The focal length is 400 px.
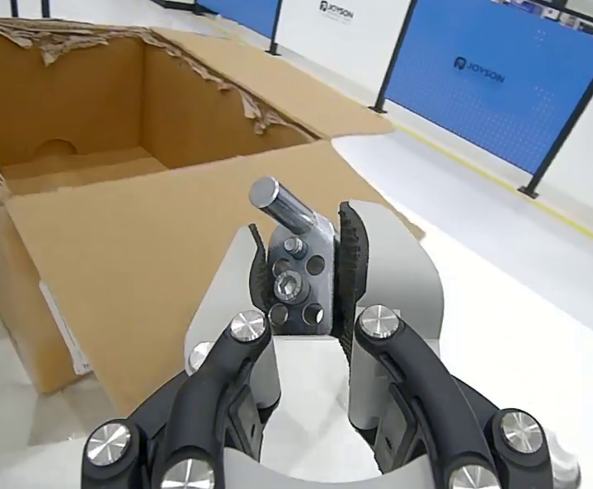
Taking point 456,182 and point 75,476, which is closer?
point 75,476

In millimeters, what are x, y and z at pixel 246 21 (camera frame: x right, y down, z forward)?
(-582, -2203, 4038)

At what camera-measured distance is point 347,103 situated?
1.431 ft

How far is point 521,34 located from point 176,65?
2.79 metres

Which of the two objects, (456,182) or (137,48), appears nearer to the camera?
(137,48)

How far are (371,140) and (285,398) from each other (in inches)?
100.87

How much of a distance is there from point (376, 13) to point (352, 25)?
246mm

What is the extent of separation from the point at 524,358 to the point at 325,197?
307 millimetres

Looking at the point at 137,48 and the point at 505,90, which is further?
the point at 505,90

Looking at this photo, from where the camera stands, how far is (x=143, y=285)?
7.85 inches

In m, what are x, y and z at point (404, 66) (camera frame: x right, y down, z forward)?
(0.779, -1.374, 3.051)

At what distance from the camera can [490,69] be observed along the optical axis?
263.6 centimetres

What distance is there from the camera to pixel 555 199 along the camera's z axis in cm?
259.6

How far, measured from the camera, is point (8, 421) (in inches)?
11.09

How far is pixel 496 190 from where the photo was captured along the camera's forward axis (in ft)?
8.37

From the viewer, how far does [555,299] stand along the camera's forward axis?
171.9 cm

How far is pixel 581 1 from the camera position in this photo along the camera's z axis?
414.2cm
